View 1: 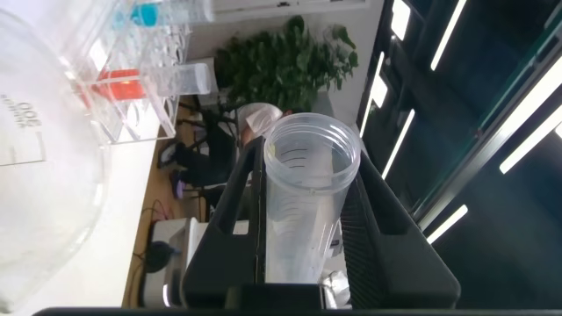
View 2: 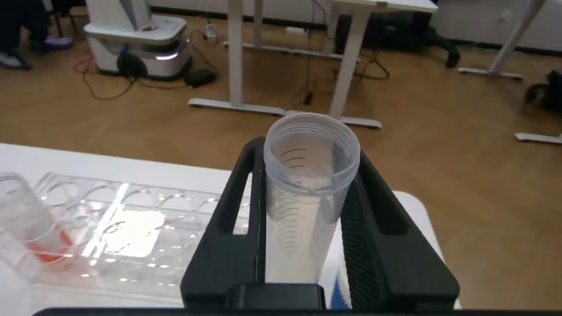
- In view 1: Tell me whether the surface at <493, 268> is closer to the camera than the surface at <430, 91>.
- yep
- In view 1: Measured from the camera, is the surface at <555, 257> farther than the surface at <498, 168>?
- nope
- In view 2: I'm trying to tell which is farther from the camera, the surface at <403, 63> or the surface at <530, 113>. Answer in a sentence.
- Of the surface at <403, 63> and the surface at <530, 113>, the one farther from the camera is the surface at <403, 63>.
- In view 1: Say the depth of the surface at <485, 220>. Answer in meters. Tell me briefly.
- The depth at the surface at <485, 220> is 3.5 meters.
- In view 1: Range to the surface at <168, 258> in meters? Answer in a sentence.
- The estimated depth of the surface at <168, 258> from the camera is 1.8 meters.
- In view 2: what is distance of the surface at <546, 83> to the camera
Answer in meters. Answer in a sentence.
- The surface at <546, 83> appears at a camera distance of 2.2 meters.
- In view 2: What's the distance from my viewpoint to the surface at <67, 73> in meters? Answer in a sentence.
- The estimated depth of the surface at <67, 73> from the camera is 1.9 meters.
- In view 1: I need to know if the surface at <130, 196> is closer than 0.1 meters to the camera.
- nope
